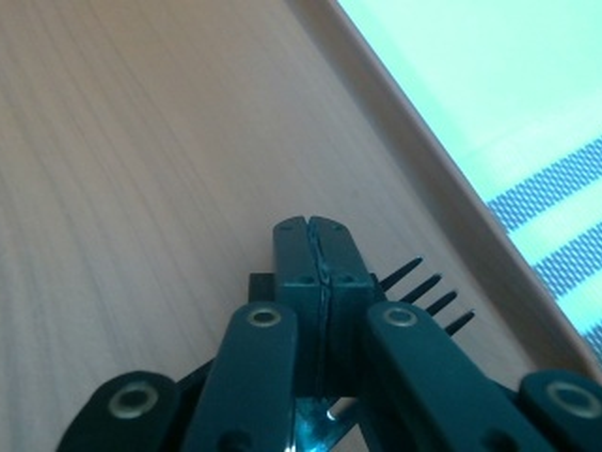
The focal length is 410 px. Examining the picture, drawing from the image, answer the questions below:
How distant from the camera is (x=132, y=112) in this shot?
12.3 centimetres

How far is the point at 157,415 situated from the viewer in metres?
0.052

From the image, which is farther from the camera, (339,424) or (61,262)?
(61,262)

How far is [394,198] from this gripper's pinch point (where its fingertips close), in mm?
34

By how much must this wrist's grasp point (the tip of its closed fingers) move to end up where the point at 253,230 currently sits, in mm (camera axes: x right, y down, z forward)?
(-15, -5, 5)

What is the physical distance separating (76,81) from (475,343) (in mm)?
142

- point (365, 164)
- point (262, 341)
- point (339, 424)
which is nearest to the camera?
point (262, 341)

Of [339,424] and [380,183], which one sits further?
[380,183]

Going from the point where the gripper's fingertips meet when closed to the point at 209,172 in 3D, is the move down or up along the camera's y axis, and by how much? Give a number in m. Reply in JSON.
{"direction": "up", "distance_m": 0.023}

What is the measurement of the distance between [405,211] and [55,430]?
111mm

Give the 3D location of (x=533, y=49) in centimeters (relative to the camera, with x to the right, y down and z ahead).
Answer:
(8.4, -6.4, 15.4)

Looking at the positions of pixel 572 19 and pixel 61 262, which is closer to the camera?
pixel 61 262

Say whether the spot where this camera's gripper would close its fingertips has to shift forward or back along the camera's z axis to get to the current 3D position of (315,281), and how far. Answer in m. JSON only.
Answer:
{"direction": "back", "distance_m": 0.036}

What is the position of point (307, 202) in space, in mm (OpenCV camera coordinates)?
(2, -7, 123)

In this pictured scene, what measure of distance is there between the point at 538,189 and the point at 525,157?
1.2 centimetres

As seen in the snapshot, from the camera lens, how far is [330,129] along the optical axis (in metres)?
0.130

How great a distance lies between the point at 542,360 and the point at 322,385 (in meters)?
0.072

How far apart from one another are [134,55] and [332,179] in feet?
0.249

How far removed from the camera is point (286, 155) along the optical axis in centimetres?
12.6

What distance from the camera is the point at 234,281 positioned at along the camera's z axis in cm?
11.3

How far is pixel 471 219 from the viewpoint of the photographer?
0.120 m

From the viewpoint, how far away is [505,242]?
117mm

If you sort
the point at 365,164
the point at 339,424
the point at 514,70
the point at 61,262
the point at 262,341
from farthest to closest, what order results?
the point at 514,70 → the point at 365,164 → the point at 61,262 → the point at 339,424 → the point at 262,341

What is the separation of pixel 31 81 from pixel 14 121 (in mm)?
14

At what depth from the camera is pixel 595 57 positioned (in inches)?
6.13

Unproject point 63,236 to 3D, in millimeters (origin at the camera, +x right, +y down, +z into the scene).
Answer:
(-67, 3, 110)

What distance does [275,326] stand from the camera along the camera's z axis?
0.067 meters
